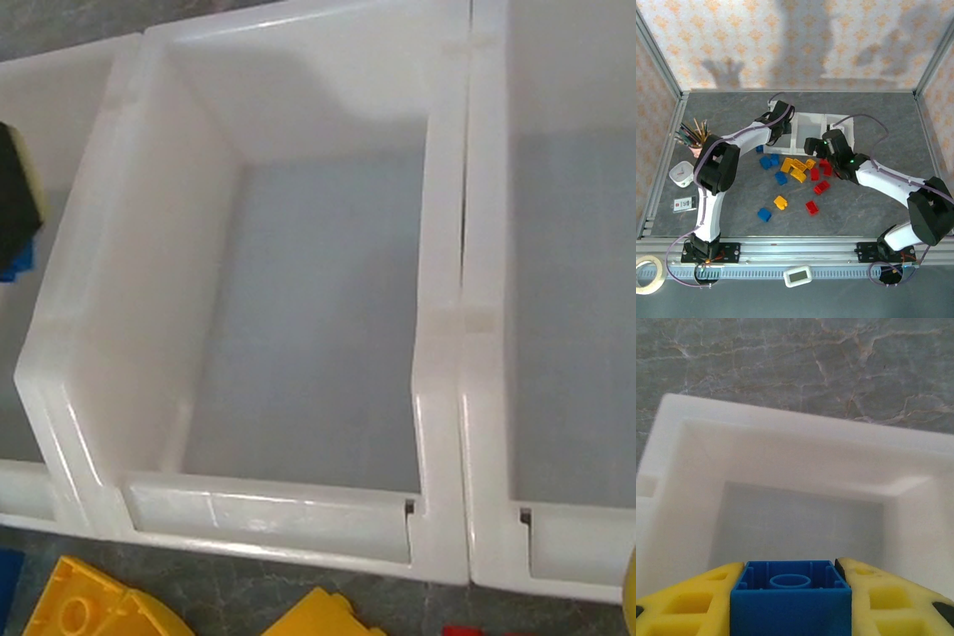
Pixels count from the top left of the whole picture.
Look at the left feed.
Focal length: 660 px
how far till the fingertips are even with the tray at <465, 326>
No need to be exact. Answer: 3 inches.
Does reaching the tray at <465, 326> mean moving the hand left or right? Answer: Right.
